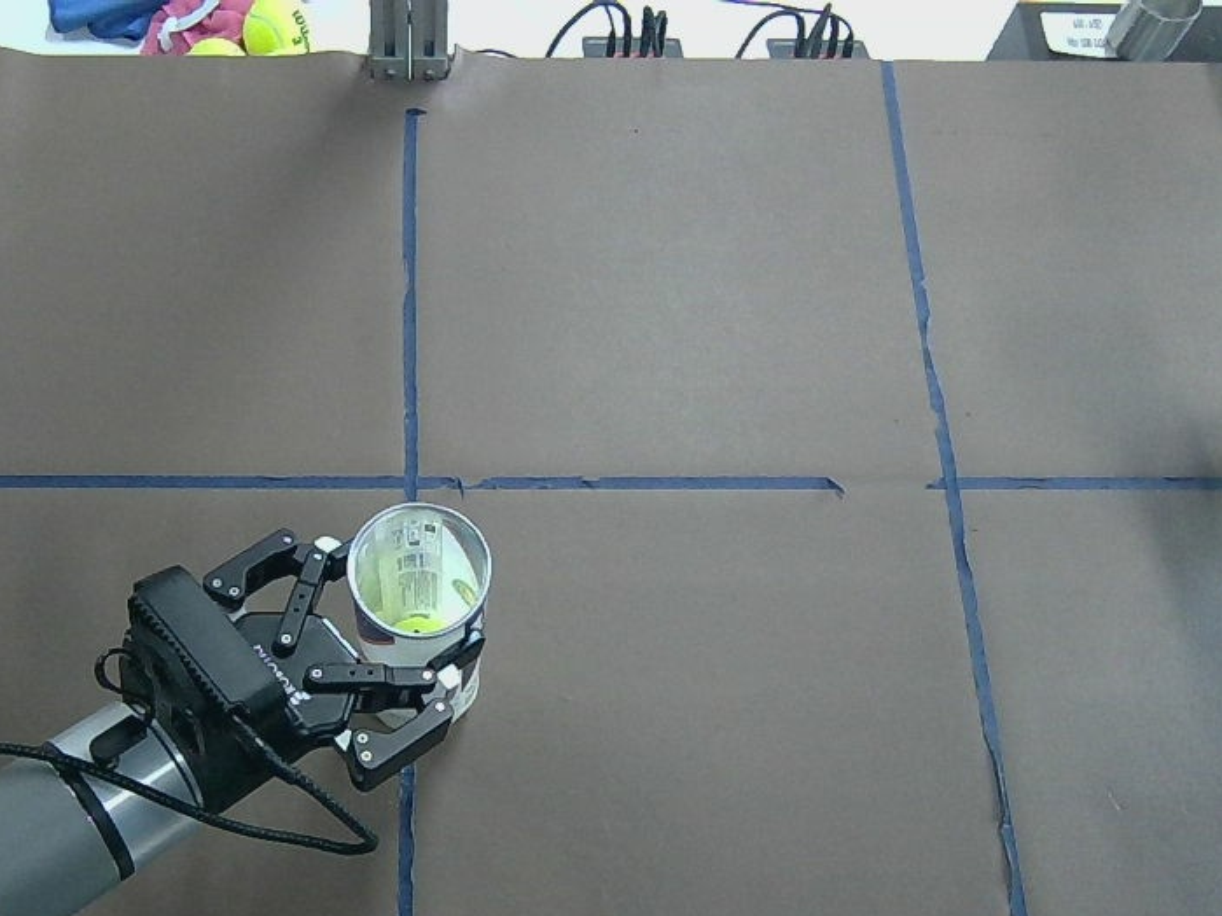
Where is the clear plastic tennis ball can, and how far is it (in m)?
(409, 565), 0.717 m
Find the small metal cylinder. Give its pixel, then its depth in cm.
(1147, 28), 106.9 cm
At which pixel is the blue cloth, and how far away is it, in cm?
(124, 23), 117.7 cm
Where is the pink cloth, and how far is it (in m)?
(175, 27), 1.158 m
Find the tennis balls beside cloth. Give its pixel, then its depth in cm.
(270, 27), 111.3 cm
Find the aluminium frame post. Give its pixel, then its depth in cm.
(408, 39), 99.1 cm
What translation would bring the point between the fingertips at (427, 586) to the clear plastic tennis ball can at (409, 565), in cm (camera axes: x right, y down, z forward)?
-1.1, -1.4, 3.8
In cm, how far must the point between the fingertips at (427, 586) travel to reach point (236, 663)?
17.5
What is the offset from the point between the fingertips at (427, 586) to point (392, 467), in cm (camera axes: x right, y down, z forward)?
-2.8, -9.5, 22.4
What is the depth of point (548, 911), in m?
0.79
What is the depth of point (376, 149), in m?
1.00
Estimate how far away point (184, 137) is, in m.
1.01
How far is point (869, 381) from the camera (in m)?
0.93
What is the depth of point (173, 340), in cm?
94.0
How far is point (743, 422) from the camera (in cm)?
91.8
